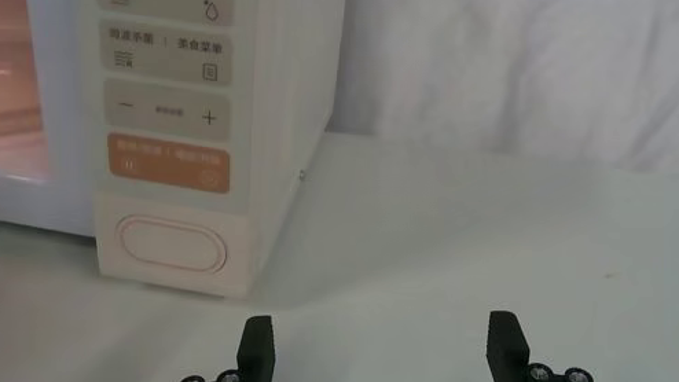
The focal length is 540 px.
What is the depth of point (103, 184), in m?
0.260
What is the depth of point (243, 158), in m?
0.247
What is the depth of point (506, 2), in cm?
55.0
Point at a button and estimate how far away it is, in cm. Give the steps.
Position in the image: (173, 245)
Opposite edges: (117, 233), (225, 255)
Apparent size = sqrt((225 - 117)^2 + (255 - 233)^2) = 110 px
True size: about 5.6 cm
Depth = focal length * true size / apparent size = 540 * 5.6 / 110 = 27.5 cm
